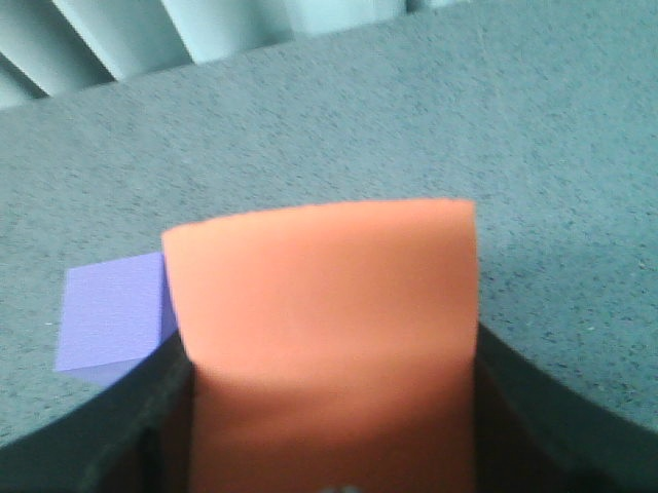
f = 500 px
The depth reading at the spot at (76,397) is 12.8 inches.
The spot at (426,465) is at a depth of 3.5 inches.
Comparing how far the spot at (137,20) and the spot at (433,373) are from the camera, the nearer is the spot at (433,373).
